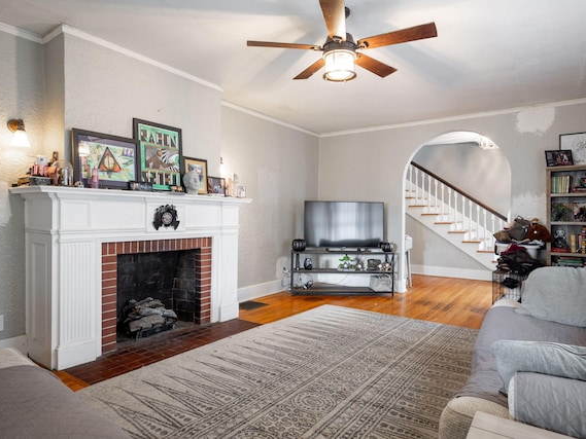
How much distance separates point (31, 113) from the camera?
299cm

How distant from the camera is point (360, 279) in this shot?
19.1 ft

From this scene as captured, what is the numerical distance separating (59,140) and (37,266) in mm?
969

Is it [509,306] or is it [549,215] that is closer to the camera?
[509,306]

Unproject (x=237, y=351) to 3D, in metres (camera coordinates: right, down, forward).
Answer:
(-0.45, 1.07, 3.06)

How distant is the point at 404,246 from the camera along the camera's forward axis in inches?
225

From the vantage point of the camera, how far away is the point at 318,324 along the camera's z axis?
12.7ft

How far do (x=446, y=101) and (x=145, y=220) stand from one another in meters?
3.57

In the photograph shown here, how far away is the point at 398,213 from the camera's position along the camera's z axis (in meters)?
5.66

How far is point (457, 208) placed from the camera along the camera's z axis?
734 centimetres

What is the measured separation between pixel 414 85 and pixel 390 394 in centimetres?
301

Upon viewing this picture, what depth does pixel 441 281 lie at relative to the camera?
6.57 metres

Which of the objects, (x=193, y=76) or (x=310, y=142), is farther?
(x=310, y=142)

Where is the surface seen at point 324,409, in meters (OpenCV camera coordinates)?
(0.18, 1.10, 2.17)

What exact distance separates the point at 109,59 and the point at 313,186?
12.2 feet

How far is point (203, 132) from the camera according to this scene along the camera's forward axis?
3954 mm

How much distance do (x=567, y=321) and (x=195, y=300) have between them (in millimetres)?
3117

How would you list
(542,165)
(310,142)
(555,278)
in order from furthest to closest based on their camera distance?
(310,142) → (542,165) → (555,278)

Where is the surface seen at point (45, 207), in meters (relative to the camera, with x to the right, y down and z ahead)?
(-1.78, -0.09, 2.73)

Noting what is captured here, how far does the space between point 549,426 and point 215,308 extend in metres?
3.28

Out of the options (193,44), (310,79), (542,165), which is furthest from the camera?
(542,165)

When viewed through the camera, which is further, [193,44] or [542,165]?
[542,165]

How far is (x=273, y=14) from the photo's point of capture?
262cm
